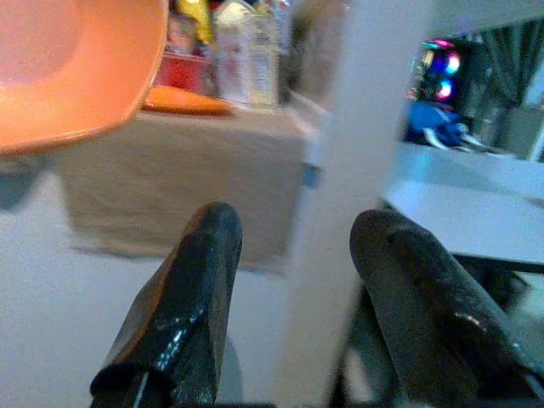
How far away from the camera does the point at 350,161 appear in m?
0.409

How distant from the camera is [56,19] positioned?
219mm

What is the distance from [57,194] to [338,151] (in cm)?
35.2

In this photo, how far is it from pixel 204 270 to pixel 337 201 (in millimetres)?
378

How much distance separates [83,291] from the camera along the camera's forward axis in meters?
0.502

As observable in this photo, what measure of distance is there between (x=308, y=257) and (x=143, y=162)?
0.799ft

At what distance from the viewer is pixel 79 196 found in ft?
1.408

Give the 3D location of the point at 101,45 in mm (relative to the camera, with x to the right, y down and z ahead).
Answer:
(-112, -101, 224)

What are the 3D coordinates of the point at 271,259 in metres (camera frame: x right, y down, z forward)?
(-0.002, 0.080, 0.470)

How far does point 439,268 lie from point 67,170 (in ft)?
1.471

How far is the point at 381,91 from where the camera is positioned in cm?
37.5

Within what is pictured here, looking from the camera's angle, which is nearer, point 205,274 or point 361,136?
point 205,274

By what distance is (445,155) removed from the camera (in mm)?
849

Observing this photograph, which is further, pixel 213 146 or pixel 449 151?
pixel 449 151

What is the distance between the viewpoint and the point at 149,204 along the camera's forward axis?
16.84 inches

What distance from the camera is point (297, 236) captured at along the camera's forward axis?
454mm

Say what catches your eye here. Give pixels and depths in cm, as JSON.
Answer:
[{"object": "grey-beige mat", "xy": [171, 161], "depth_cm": 40.4}]

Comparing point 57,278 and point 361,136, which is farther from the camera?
point 57,278
